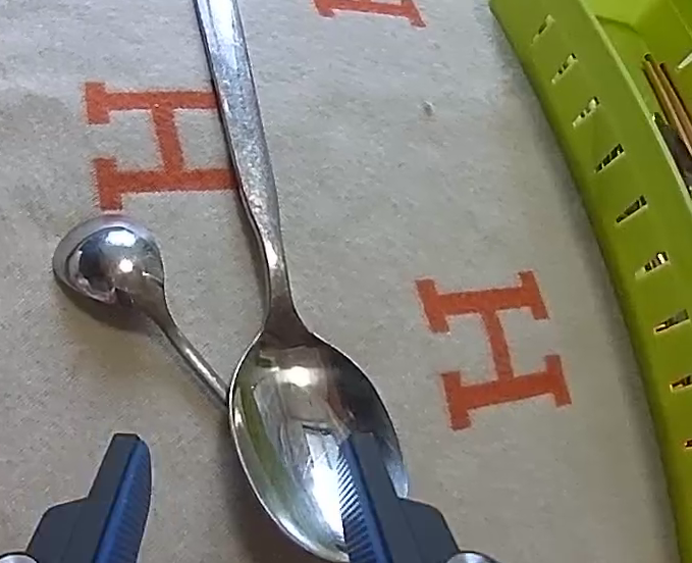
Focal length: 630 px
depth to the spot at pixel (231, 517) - 5.6 in
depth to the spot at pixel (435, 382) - 6.9 in
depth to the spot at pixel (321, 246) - 7.1 in
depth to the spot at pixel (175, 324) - 6.0 in
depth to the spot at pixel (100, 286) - 5.9 in
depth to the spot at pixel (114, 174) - 6.5 in
